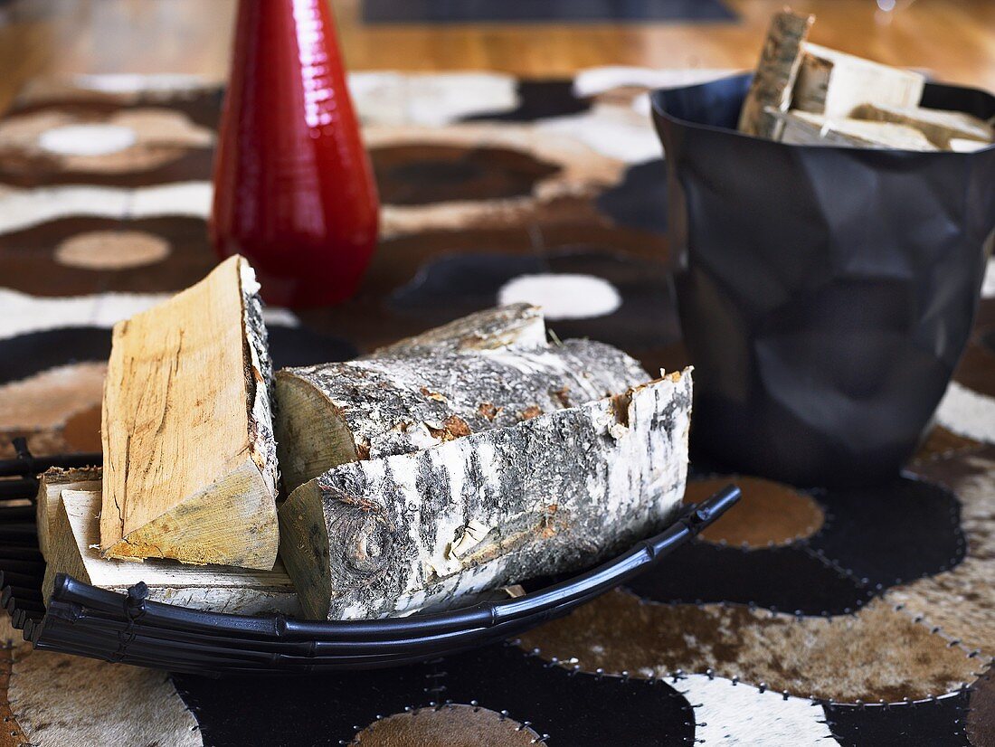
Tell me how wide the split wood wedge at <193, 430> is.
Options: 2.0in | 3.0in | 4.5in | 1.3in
4.5in
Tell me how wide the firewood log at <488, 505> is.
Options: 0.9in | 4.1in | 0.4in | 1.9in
4.1in
